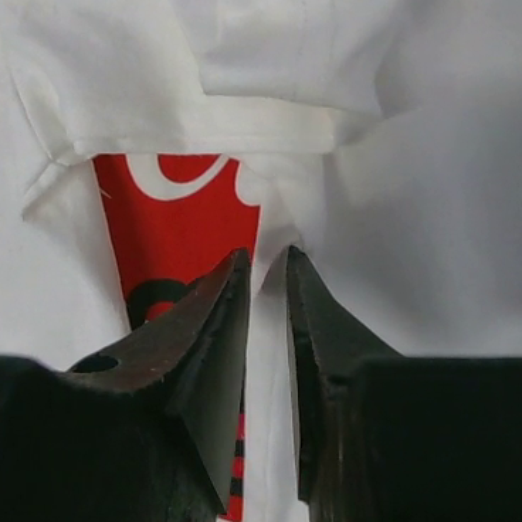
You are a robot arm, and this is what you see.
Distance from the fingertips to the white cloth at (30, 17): 9 centimetres.
